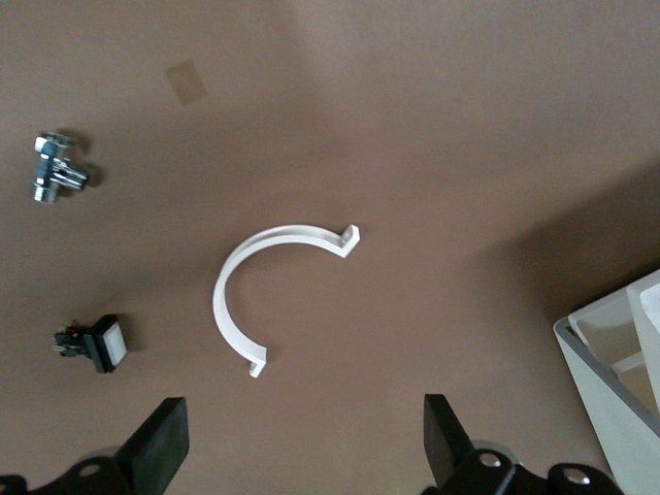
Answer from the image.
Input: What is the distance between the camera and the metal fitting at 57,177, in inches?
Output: 13.0
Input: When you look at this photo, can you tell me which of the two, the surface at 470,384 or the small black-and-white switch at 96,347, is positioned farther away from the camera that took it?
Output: surface at 470,384
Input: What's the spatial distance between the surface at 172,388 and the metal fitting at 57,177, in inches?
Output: 10.0
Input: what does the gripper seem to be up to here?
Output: it looks like it's getting ready to pick up small parts from the surface.
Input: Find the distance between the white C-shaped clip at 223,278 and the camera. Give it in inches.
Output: 15.4
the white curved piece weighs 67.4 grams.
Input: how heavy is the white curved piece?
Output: 67.4 grams
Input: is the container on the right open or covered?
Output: it's open, with no lid on it.
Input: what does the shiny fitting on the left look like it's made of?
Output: silvery metal
